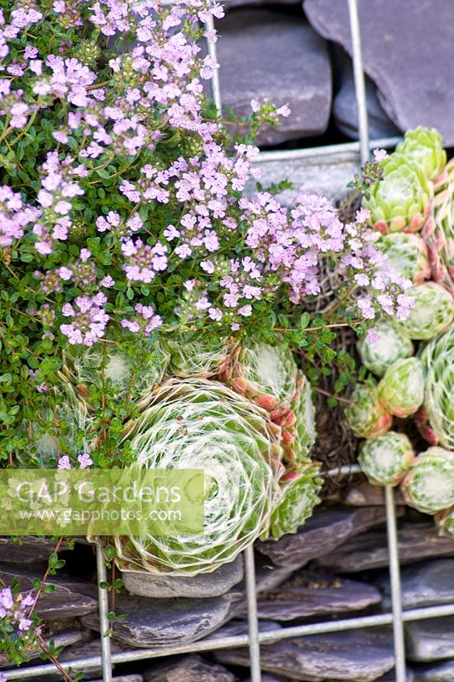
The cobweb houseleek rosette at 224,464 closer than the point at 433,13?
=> yes
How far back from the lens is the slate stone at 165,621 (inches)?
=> 24.3 inches
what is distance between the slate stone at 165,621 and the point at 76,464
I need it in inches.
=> 4.0 inches
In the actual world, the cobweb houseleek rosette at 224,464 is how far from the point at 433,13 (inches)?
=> 11.3 inches
